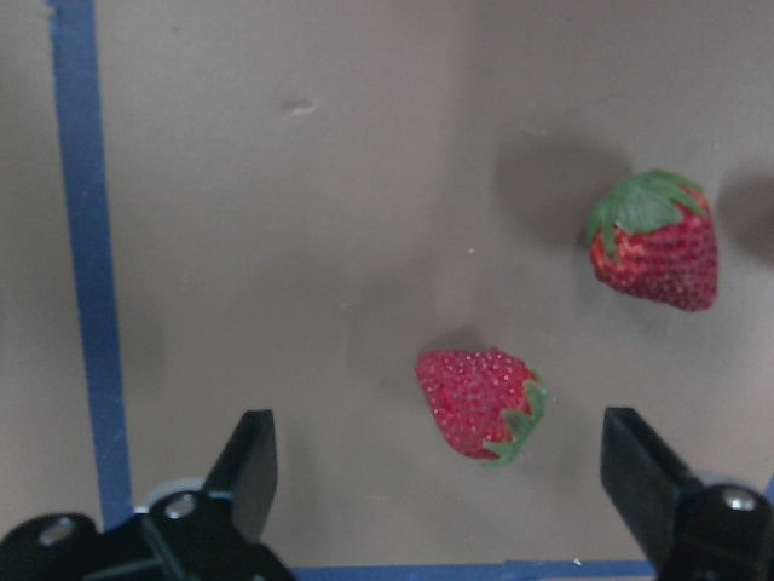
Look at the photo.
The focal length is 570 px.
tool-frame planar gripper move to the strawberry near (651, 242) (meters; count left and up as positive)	-0.049, 0.054
